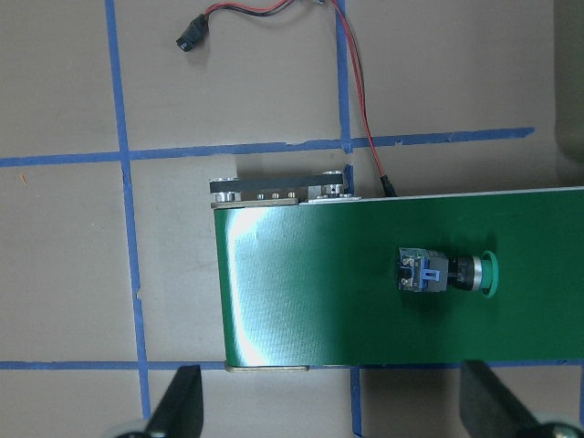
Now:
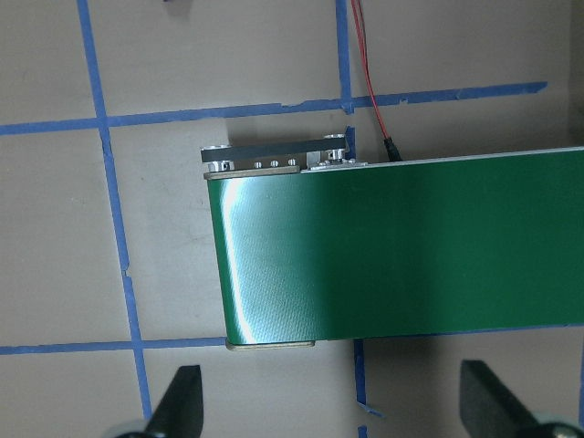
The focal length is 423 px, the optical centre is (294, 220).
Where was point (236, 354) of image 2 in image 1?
[235, 378]
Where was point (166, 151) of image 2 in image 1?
[180, 183]
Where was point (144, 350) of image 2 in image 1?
[149, 371]
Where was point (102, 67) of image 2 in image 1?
[128, 107]
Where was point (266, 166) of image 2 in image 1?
[268, 198]
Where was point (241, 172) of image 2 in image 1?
[244, 203]
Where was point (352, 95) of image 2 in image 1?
[351, 136]
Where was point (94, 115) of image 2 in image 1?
[117, 149]
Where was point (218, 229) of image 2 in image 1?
[222, 254]
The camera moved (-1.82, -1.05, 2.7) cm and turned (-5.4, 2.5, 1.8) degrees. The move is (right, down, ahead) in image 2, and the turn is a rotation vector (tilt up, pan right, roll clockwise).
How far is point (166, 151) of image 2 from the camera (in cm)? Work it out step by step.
Same point in image 1: (180, 183)
Lens distortion: small
With the camera's turn undone = (180, 183) rotated by (5.4, -2.5, -1.8) degrees = (157, 146)
Shift in x = 157 − 166 = -9 px, too small to triangulate
Estimated depth ≈ 41.8 cm
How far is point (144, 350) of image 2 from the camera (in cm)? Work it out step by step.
Same point in image 1: (149, 371)
Lens distortion: small
With the camera's turn undone = (149, 371) rotated by (5.4, -2.5, -1.8) degrees = (137, 334)
Shift in y = 334 − 350 = -16 px
Pixels from centre = 334 − 220 = 114 px
Depth = (focal length × move down − pixels from centre × move ahead) ÷ shift = (423 × (-1.05) − 114 × 2.7) ÷ (-16) = (-444.15 − 307.8) ÷ (-16) = -751.95 ÷ (-16) = 47.0 cm
